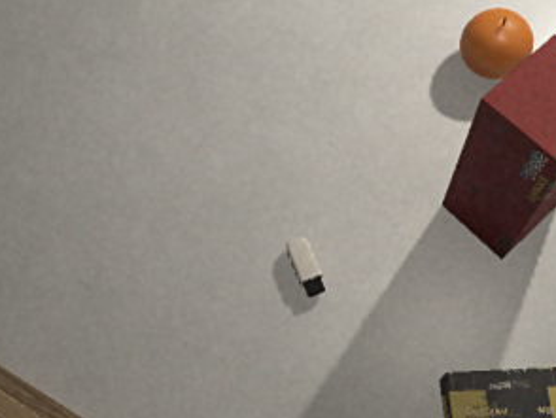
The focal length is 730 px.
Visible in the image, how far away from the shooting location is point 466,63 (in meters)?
0.681

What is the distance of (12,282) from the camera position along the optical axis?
65.5cm

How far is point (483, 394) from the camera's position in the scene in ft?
1.823

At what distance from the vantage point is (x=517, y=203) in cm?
54.0

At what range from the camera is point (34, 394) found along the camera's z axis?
605mm

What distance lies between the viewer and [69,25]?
75.7cm
